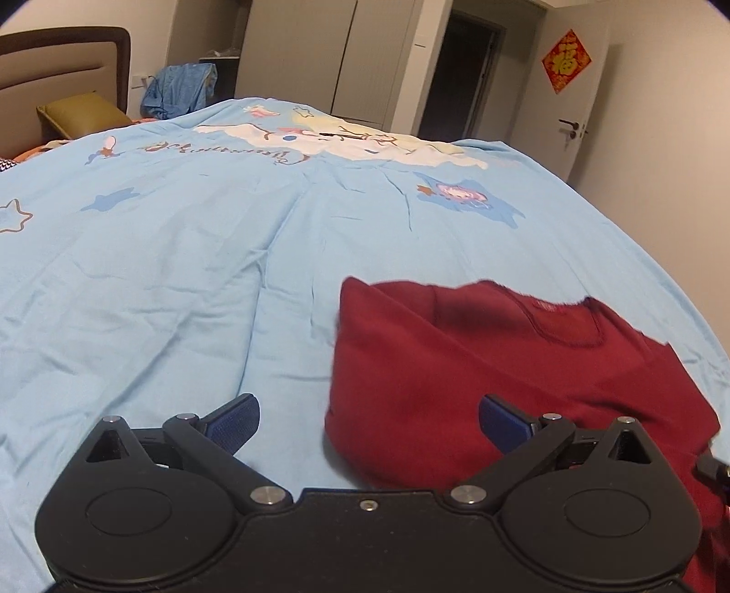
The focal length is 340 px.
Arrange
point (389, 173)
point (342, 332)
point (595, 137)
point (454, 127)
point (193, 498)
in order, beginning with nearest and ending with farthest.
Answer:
point (193, 498) < point (342, 332) < point (389, 173) < point (595, 137) < point (454, 127)

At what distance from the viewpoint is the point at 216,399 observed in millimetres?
187

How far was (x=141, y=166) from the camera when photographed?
50.5cm

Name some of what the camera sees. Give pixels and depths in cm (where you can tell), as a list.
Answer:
- dark red small shirt [479, 365]: 25.9 cm
- padded headboard [59, 69]
- light blue bedsheet [183, 283]: 26.2 cm
- door [570, 91]: 163.0 cm
- olive pillow [82, 114]

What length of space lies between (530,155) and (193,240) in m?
2.57

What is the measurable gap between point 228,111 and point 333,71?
158.6 centimetres

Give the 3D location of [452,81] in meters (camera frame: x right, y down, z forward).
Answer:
(1.001, -2.799, 3.322)

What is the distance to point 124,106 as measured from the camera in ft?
4.09

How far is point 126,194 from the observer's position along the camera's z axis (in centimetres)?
40.1

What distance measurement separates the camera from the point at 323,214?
1.484ft

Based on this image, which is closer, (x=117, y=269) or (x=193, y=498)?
(x=193, y=498)

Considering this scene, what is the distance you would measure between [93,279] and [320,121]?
48.17 inches

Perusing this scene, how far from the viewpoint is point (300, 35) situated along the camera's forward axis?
6.323 feet

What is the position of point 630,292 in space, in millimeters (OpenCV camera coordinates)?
(470, -39, 482)

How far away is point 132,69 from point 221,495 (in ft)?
8.56

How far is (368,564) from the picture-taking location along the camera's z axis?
0.141ft

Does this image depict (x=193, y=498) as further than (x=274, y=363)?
No

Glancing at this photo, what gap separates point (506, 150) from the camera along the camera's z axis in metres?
1.26
